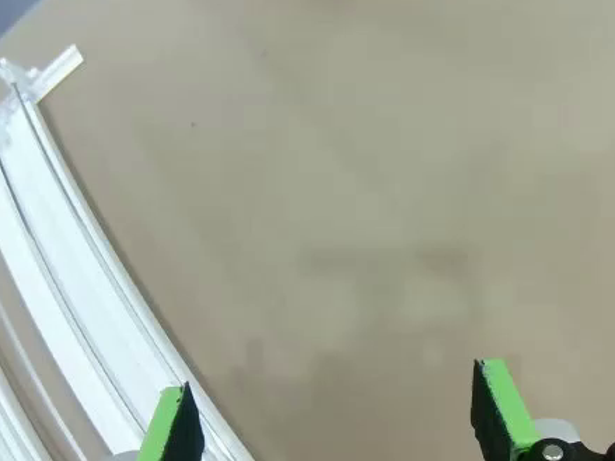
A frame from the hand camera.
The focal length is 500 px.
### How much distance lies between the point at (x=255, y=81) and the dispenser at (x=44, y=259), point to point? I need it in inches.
around 6.2 in

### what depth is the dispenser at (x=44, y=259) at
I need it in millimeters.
around 268 mm

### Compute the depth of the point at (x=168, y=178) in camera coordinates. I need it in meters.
around 0.266 m

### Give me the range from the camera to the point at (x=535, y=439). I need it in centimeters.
around 9.3 cm

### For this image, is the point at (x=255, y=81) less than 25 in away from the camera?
yep

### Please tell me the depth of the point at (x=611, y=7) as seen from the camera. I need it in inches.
around 9.4 in

